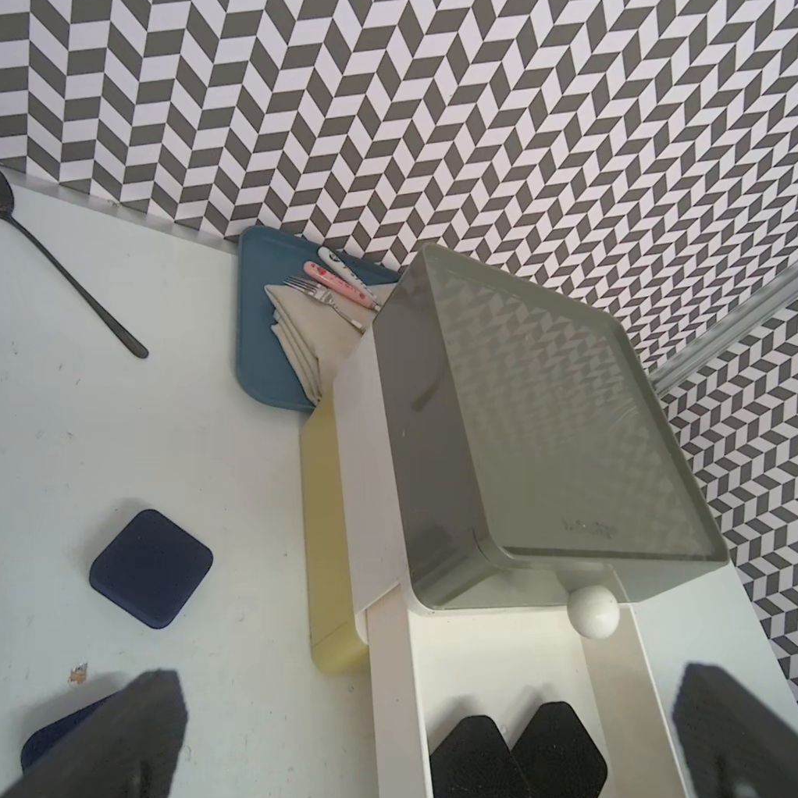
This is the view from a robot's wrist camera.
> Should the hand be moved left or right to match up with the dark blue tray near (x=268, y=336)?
left
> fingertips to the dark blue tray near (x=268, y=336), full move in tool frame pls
13.0 cm to the left / 10.2 cm down / 40.9 cm forward
